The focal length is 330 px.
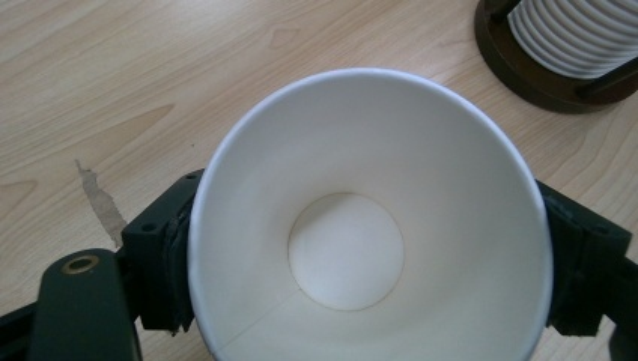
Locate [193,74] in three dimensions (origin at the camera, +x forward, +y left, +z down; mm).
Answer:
(177, 69, -58)

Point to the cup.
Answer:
(361,226)

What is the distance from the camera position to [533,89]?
0.606 ft

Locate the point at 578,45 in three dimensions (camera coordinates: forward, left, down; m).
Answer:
(0.168, -0.134, -0.070)

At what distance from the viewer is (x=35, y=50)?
0.172 metres

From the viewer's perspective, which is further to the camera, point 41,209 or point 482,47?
point 482,47

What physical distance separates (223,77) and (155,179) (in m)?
0.066

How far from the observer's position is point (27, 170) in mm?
154

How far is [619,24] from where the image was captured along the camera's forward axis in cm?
15.1

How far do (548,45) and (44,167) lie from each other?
266 mm

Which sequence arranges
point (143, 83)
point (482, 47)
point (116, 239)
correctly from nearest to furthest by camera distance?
1. point (116, 239)
2. point (143, 83)
3. point (482, 47)

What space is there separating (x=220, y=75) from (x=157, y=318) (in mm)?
142

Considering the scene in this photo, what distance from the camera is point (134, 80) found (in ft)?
0.567

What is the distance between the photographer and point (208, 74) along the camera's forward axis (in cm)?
17.8

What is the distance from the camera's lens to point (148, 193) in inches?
6.16

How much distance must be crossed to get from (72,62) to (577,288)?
22.8cm

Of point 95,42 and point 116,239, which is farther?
point 95,42

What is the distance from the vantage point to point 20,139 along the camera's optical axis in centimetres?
15.8
